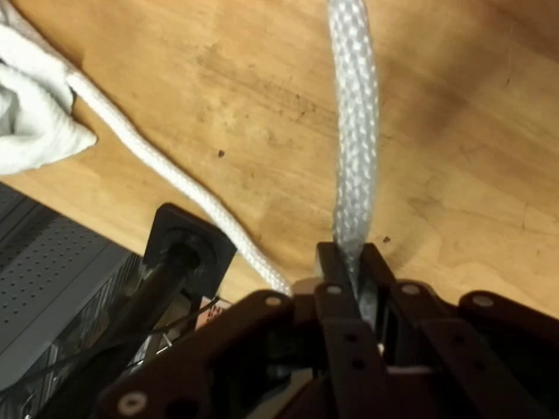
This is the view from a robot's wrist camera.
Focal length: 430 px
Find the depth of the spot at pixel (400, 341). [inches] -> 4.8
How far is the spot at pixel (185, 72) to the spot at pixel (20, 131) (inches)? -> 6.7
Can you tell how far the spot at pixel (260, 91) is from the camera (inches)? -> 11.3
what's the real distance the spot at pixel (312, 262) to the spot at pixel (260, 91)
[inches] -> 5.8
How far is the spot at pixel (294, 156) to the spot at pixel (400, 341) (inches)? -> 7.9
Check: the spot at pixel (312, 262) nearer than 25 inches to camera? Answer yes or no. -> yes
